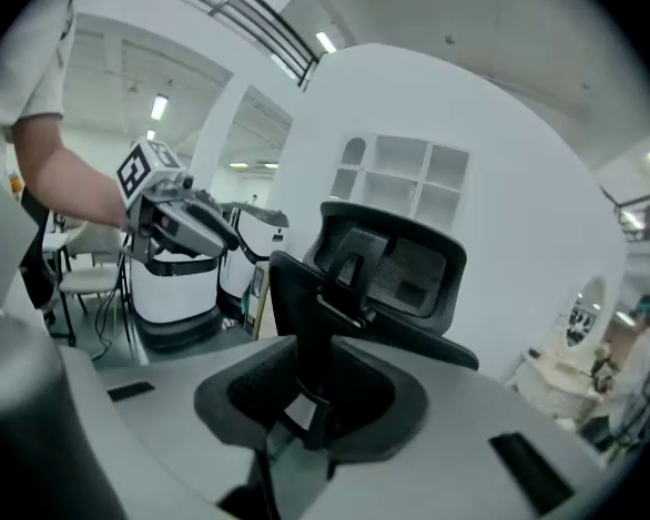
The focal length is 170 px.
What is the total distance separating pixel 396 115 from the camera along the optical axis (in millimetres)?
1152

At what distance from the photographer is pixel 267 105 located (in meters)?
1.582

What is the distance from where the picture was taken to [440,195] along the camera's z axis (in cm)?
98.8

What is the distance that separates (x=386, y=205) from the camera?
1.250m

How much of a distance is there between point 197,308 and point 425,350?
135.3 cm

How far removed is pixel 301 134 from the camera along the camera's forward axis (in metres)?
1.741

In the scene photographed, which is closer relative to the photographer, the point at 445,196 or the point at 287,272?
the point at 287,272

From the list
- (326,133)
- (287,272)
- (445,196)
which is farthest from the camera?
(326,133)

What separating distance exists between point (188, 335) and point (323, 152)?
2.028 m

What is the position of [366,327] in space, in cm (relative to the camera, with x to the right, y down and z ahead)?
(6.7, 10.9, 25.7)

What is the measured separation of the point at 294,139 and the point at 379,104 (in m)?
1.094

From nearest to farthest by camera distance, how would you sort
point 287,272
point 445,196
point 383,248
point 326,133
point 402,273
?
point 383,248 → point 402,273 → point 287,272 → point 445,196 → point 326,133

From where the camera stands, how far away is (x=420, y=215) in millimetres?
1089

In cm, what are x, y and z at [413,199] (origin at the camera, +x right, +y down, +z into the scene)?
(59.8, -40.7, 102.3)

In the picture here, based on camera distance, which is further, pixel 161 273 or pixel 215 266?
pixel 215 266

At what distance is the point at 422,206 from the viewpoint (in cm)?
107.7

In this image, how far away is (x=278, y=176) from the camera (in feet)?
6.348

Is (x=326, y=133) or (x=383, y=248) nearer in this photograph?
(x=383, y=248)

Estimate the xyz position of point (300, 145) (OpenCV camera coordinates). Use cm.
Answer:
(-29.0, -137.0, 175.2)

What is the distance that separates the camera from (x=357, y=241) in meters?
0.239

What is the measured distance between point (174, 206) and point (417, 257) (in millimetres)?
367

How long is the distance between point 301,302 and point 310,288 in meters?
0.054

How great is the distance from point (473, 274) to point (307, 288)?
1290 mm
